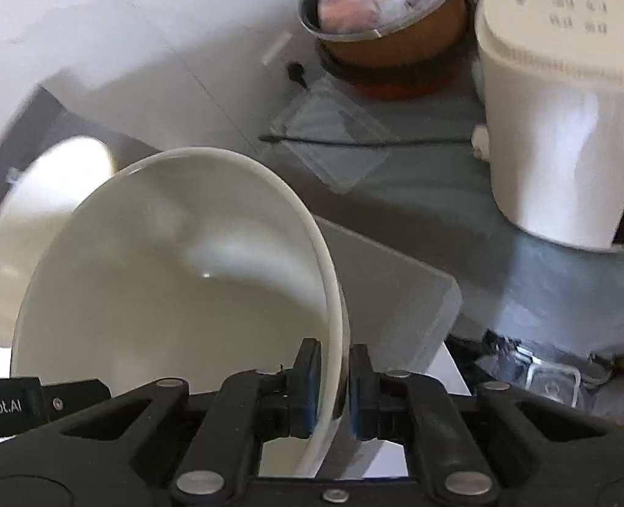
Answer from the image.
Query: The spot at (231,394) is how far from the camera?
Result: About 8.5 cm.
Query: Give me the depth of the spot at (514,328).
Result: Roughly 49.3 cm.
Query: Depth to the spot at (195,37), please.
Result: It's roughly 58.4 cm from the lens.
Query: which is deeper the spot at (572,107) or the spot at (621,398)
Result: That would be the spot at (621,398).
Query: Any idea how far the spot at (621,398) is from the spot at (514,328)?
Result: approx 34.2 cm
Query: From this vantage point, how far off is the spot at (89,96)?
Result: The depth is 49.9 cm.
